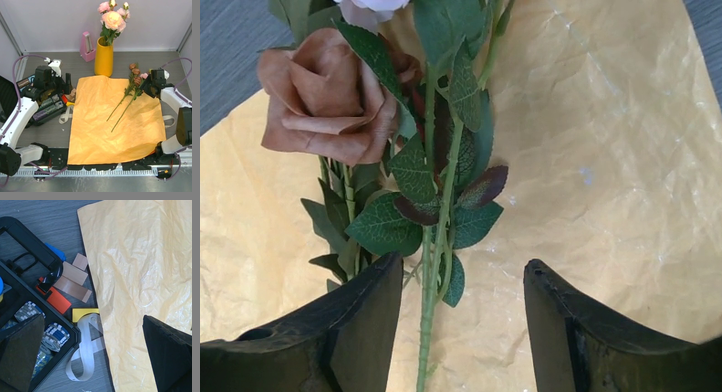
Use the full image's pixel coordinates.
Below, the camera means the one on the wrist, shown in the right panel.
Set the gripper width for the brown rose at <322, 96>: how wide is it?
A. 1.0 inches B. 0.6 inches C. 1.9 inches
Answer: C.
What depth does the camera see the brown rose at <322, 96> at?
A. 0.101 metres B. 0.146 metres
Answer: B.
